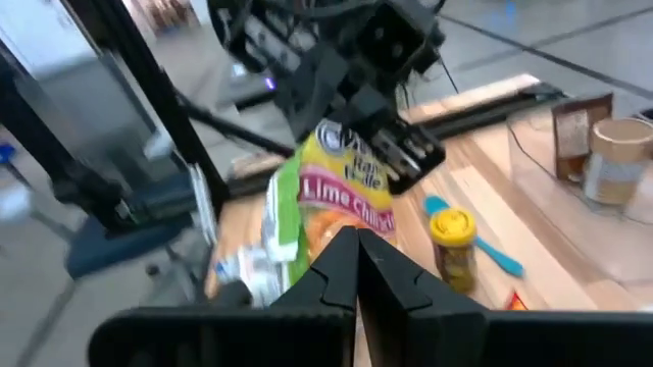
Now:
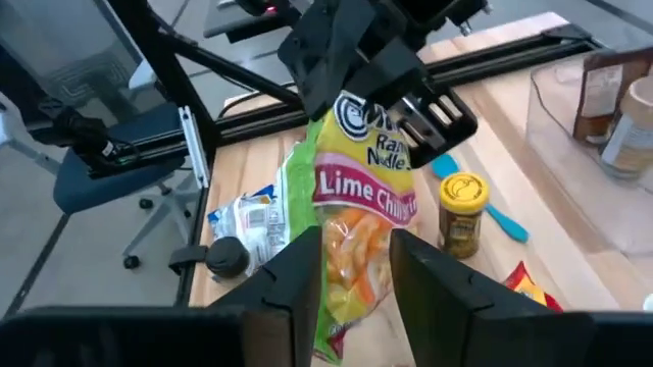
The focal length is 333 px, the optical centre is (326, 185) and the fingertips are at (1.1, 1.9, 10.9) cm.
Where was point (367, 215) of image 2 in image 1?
[345, 217]
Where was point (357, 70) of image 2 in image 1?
[336, 106]
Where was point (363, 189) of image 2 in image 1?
[341, 195]
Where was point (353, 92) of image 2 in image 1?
[331, 119]
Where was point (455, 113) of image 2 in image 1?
[427, 146]
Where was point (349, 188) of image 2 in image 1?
[328, 193]
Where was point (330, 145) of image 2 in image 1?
[311, 159]
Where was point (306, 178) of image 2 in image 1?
[292, 185]
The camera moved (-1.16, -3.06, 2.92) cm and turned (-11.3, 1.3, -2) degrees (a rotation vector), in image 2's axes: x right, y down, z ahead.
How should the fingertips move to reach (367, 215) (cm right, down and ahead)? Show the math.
Same point in image 1: (345, 217)
Lens distortion: small
Without the rotation = (345, 217) rotated by (11.3, -1.3, 2) degrees = (337, 152)
Parallax in y = 152 − 215 = -63 px
Pixels from centre = 152 − 185 = -33 px
Depth = (focal length × move down − pixels from centre × move ahead) / parallax = (333 × (-3.06) − (-33) × 2.92) / (-63) = (-1018.98 − (-96.36)) / (-63) = -922.62 / (-63) = 14.6 cm
Right of the camera = (x − centre x) × depth / focal length = (367 − 326) × 14.6 / 333 = 1.8 cm
Down from the camera = (y − centre y) × depth / focal length = (215 − 185) × 14.6 / 333 = 1.3 cm
Offset = (right, down, depth) − fingertips = (1.8, 1.3, 14.6) − (1.1, 1.9, 10.9) = (0.7, -0.6, 3.7) cm
Would closing now pinch that exact spot? no
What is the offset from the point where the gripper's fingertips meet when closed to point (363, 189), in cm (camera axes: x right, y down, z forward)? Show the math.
Same point in image 1: (341, 195)
Lens distortion: small
Without the rotation = (341, 195) rotated by (11.3, -1.3, 2) degrees = (334, 129)
Parallax in y = 129 − 189 = -60 px
Pixels from centre = 129 − 185 = -56 px
Depth = (focal length × move down − pixels from centre × move ahead) / parallax = (333 × (-3.06) − (-56) × 2.92) / (-60) = (-1018.98 − (-163.52)) / (-60) = -855.46 / (-60) = 14.3 cm
Right of the camera = (x − centre x) × depth / focal length = (363 − 326) × 14.3 / 333 = 1.6 cm
Down from the camera = (y − centre y) × depth / focal length = (189 − 185) × 14.3 / 333 = 0.2 cm
Offset = (right, down, depth) − fingertips = (1.6, 0.2, 14.3) − (1.1, 1.9, 10.9) = (0.5, -1.7, 3.4) cm
Would closing now pinch that exact spot? no
